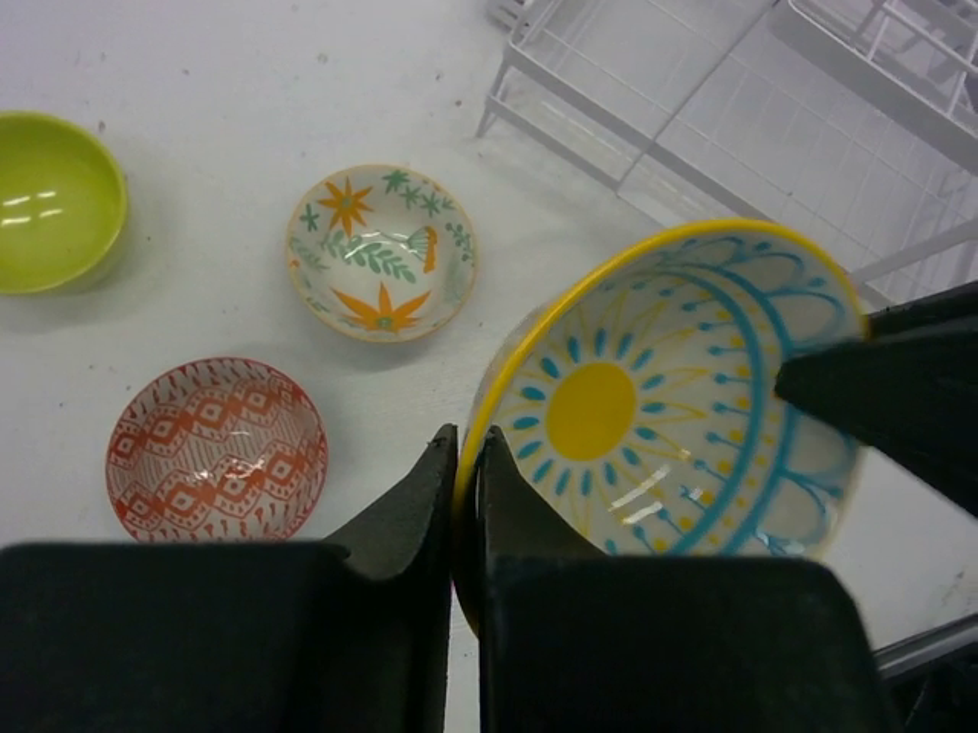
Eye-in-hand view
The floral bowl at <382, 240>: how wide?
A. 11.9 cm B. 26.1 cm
A. 11.9 cm

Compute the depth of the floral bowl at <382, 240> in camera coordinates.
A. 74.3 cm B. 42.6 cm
B. 42.6 cm

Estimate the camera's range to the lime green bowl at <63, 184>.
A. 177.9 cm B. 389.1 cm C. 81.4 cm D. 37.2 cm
D. 37.2 cm

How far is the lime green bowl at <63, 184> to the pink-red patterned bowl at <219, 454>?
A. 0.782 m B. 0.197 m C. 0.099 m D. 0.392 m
B. 0.197 m

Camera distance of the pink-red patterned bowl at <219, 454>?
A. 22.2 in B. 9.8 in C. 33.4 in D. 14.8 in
D. 14.8 in

